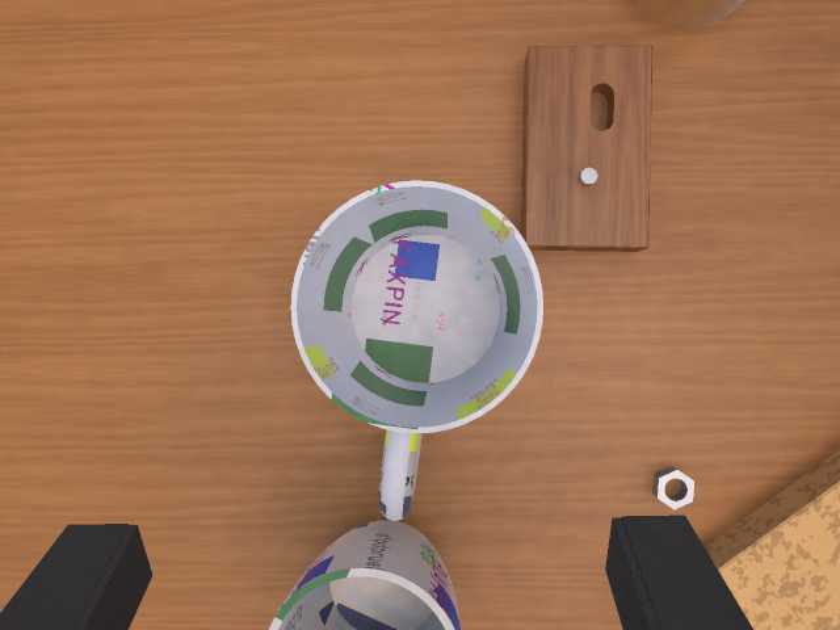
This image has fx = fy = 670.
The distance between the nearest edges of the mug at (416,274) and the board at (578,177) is 1.1cm.
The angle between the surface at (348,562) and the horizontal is 90°.
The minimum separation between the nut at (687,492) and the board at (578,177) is 8.1cm.
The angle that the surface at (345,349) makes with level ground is 82°.
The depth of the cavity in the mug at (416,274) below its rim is 6.3cm.
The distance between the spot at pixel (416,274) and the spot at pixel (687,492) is 12.8cm.
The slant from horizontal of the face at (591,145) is 0°.
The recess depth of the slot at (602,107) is 1.0cm.
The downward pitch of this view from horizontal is 87°.
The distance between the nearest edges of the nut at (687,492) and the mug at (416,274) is 7.5cm.
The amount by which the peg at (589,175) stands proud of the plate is 0.6cm.
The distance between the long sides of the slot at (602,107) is 0.8cm.
